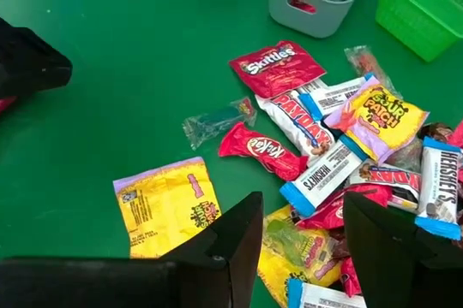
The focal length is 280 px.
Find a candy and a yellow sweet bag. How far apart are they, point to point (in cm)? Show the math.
Candy: at (244, 142), depth: about 25.8 cm
Yellow sweet bag: at (380, 120), depth: about 26.8 cm
Offset in the image plane: about 13.2 cm
Depth offset = 26.8 - 25.8 = 1.0 cm
Distance = sqrt(offset in the image plane^2 + depth offset^2) = sqrt(13.2^2 + 1.0^2) = 13.2 cm
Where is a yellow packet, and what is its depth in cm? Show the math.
Location: (166, 199)
Opposite edges: (124, 222), (215, 195)
Size in the image = sqrt((215 - 124)^2 + (222 - 195)^2) = 95 px
Real size: about 7.7 cm
Distance from the camera = focal length * real size / size in the image = 280 * 7.7 / 95 = 22.7 cm
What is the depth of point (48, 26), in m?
0.307
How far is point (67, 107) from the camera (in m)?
0.272
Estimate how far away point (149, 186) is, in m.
0.244
